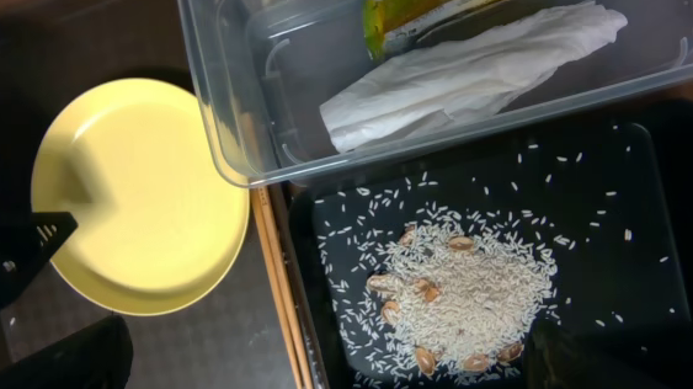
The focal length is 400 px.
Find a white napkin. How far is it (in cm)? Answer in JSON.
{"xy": [451, 83], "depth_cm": 26.6}
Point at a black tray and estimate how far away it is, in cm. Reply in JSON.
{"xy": [614, 277], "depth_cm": 28.4}
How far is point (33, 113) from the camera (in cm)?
34.3
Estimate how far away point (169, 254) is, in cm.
33.2
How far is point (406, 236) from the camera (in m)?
0.303
